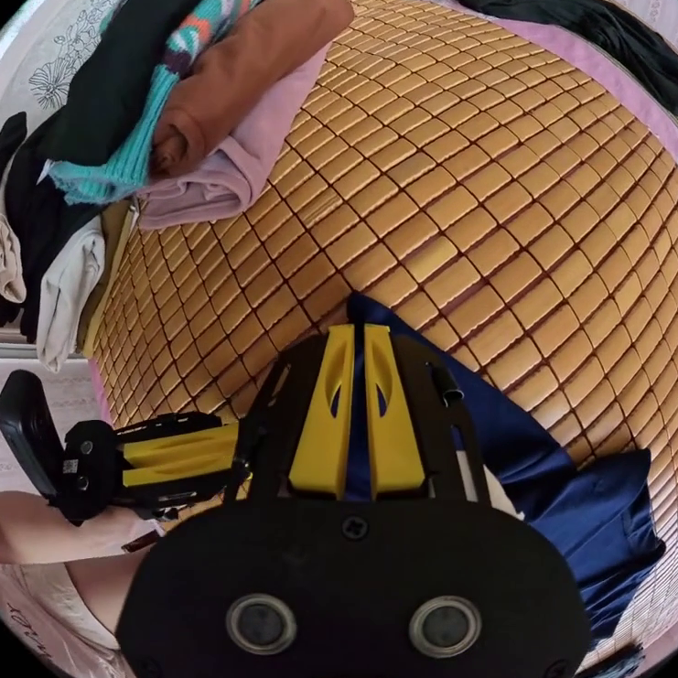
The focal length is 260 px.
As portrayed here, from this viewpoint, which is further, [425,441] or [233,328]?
[233,328]

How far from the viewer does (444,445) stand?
0.065 m

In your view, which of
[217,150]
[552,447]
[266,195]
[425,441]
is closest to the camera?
[425,441]

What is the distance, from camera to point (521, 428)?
0.155 m

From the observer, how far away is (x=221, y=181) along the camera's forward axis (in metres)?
0.194

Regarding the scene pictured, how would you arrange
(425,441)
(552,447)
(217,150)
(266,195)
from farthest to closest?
(266,195) > (217,150) > (552,447) > (425,441)

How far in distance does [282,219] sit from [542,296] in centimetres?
23.4

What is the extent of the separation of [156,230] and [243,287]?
209 millimetres

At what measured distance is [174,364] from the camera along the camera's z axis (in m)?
0.271

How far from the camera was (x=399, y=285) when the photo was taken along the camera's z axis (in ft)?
0.619

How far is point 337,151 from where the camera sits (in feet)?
0.681

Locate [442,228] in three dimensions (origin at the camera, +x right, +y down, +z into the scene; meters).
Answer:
(0.080, -0.086, 0.178)

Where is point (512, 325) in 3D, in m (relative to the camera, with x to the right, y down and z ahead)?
(0.127, -0.009, 0.161)

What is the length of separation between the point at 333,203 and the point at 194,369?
0.733 ft

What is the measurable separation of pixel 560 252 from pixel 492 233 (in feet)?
0.195

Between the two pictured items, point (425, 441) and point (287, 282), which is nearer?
point (425, 441)

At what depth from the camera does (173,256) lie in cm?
27.9

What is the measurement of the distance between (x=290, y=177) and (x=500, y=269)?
211 millimetres

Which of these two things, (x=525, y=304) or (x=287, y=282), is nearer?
(x=525, y=304)

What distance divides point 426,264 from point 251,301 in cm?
16.0

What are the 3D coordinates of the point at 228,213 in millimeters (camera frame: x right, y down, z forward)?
(-119, -130, 237)

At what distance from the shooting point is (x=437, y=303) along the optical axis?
17.9 centimetres

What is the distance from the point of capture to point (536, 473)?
0.146m
